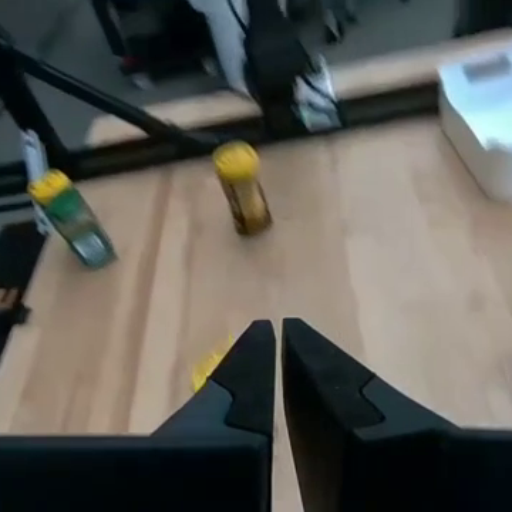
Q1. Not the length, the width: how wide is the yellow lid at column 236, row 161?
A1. 50 millimetres.

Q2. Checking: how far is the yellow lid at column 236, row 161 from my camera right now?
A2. 512 millimetres.

